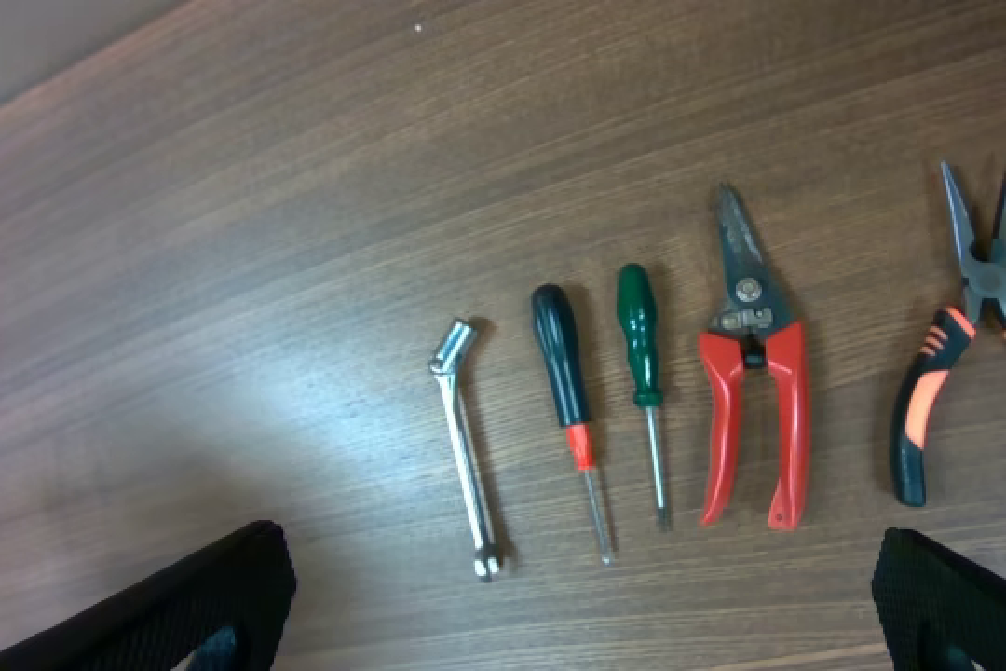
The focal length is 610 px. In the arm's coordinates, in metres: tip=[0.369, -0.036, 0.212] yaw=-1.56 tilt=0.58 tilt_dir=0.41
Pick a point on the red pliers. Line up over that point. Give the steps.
Red pliers: pixel (751, 338)
Going straight down, the gripper lands at: (693, 445)
Offset right in the image: about 0.030 m
Offset up in the image: about 0.055 m
Image right, in the arm's axes = (cos(yaw), sin(yaw)) = (cos(-1.56), sin(-1.56)) = (0.011, -1.000)
Image up, in the arm's axes = (-sin(yaw), cos(yaw)) = (1.000, 0.011)
Move = offset right * image right + offset up * image up = 0.030 * (0.011, -1.000) + 0.055 * (1.000, 0.011) = (0.055, -0.029) m
Target = tip + move = (0.369, -0.036) + (0.055, -0.029) = (0.424, -0.065) m
Length of the move = sqrt(0.055^2 + (-0.029)^2) = 0.062 m
Lined up to begin with (within 0.02 m)? 0.062 >= 0.02, so no
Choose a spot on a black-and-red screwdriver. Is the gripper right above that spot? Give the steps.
Black-and-red screwdriver: pixel (548, 301)
Going straight down, the gripper lands at: (693, 445)
Offset right in the image: about -0.074 m
Offset up in the image: about 0.075 m
Image right, in the arm's axes = (cos(yaw), sin(yaw)) = (cos(-1.56), sin(-1.56)) = (0.011, -1.000)
Image up, in the arm's axes = (-sin(yaw), cos(yaw)) = (1.000, 0.011)
Move = offset right * image right + offset up * image up = -0.074 * (0.011, -1.000) + 0.075 * (1.000, 0.011) = (0.074, 0.075) m
Target = tip + move = (0.369, -0.036) + (0.074, 0.075) = (0.443, 0.039) m
Length of the move = sqrt(0.074^2 + 0.075^2) = 0.105 m
Lined up (within 0.02 m)? 0.105 >= 0.02, so no
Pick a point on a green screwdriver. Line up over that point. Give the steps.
Green screwdriver: pixel (636, 299)
Going straight down, the gripper lands at: (693, 445)
Offset right in the image: about -0.027 m
Offset up in the image: about 0.074 m
Image right, in the arm's axes = (cos(yaw), sin(yaw)) = (cos(-1.56), sin(-1.56)) = (0.011, -1.000)
Image up, in the arm's axes = (-sin(yaw), cos(yaw)) = (1.000, 0.011)
Move = offset right * image right + offset up * image up = -0.027 * (0.011, -1.000) + 0.074 * (1.000, 0.011) = (0.074, 0.028) m
Target = tip + move = (0.369, -0.036) + (0.074, 0.028) = (0.443, -0.008) m
Length of the move = sqrt(0.074^2 + 0.028^2) = 0.079 m
Lined up to begin with (within 0.02 m)? 0.079 >= 0.02, so no
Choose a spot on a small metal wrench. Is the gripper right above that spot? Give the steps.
Small metal wrench: pixel (462, 334)
Going straight down, the gripper lands at: (693, 445)
Offset right in the image: about -0.126 m
Offset up in the image: about 0.059 m
Image right, in the arm's axes = (cos(yaw), sin(yaw)) = (cos(-1.56), sin(-1.56)) = (0.011, -1.000)
Image up, in the arm's axes = (-sin(yaw), cos(yaw)) = (1.000, 0.011)
Move = offset right * image right + offset up * image up = -0.126 * (0.011, -1.000) + 0.059 * (1.000, 0.011) = (0.058, 0.127) m
Target = tip + move = (0.369, -0.036) + (0.058, 0.127) = (0.427, 0.091) m
Length of the move = sqrt(0.058^2 + 0.127^2) = 0.140 m
Lined up (within 0.02 m)? 0.140 >= 0.02, so no
